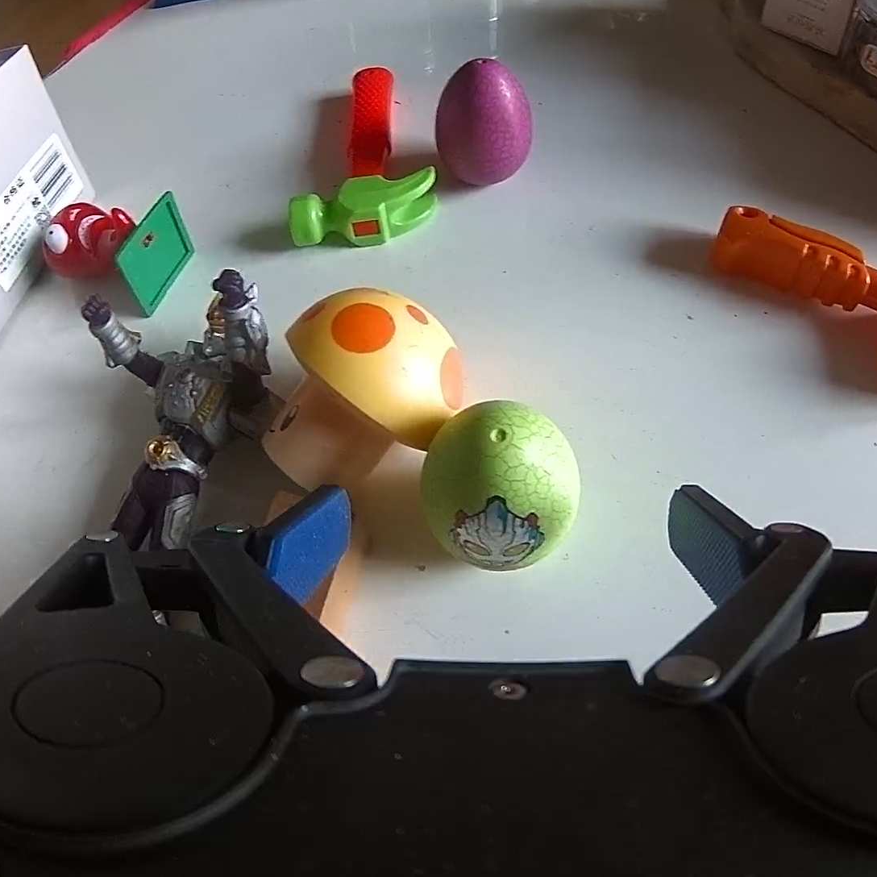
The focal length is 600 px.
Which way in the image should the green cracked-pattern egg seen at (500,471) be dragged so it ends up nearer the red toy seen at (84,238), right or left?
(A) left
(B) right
A
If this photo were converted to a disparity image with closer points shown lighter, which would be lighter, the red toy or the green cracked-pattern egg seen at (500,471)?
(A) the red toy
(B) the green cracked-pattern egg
B
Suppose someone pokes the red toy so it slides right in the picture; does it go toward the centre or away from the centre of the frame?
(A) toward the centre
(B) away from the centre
A
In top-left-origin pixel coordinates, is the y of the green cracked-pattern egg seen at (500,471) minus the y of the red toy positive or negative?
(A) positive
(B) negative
A
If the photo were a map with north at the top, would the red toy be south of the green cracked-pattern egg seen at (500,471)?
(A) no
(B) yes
A
